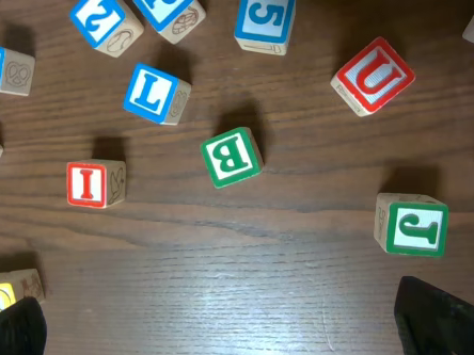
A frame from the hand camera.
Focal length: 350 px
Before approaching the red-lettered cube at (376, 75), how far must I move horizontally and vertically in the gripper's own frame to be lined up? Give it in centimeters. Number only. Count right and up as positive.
9.0, 5.1
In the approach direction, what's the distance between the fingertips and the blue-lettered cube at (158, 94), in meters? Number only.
0.147
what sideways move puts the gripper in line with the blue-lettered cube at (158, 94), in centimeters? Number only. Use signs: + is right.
-3.1
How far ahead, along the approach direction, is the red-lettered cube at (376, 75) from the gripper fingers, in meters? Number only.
0.122
